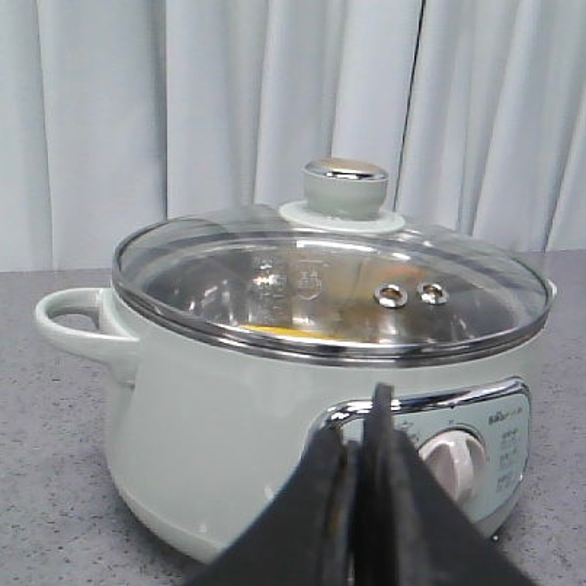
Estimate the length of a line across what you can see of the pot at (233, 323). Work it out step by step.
True span ~ 20.6 cm
Edges: (109, 375), (537, 333)
Apparent span = sqrt((537 - 109)**2 + (375 - 333)**2) = 430 px
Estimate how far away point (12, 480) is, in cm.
42.0
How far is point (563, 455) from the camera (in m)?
0.508
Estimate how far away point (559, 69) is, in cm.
93.4
